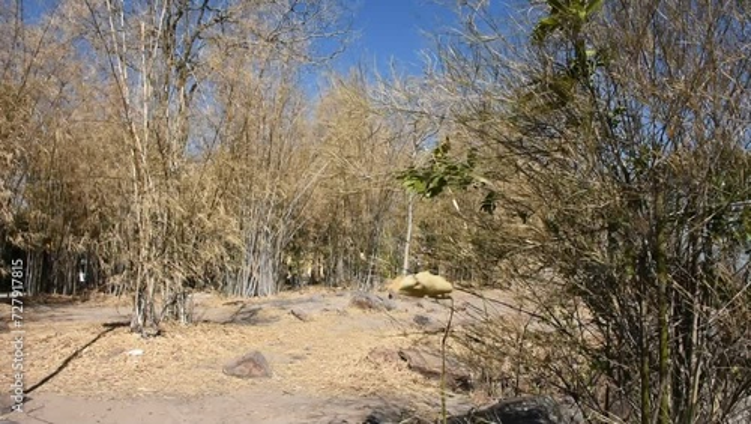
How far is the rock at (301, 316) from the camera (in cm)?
1050.8
